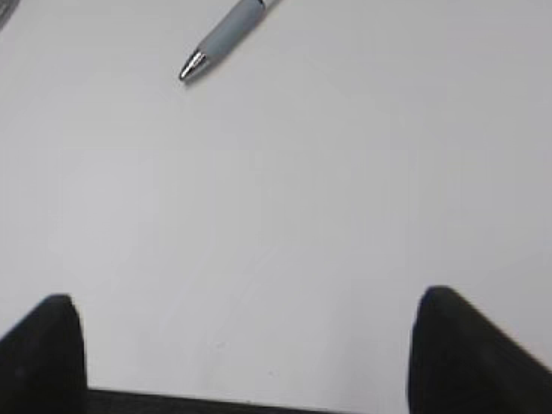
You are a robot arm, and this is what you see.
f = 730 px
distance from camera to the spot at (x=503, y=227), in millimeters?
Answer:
I'd estimate 320mm.
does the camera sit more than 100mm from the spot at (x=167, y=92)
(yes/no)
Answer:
Yes.
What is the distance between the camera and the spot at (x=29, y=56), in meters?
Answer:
Looks like 0.344m.
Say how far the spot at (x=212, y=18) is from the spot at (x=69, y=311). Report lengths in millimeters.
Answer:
Roughly 262mm in a straight line.
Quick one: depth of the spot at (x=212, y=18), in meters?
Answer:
0.351m, roughly.
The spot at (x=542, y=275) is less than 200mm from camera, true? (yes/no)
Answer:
No.
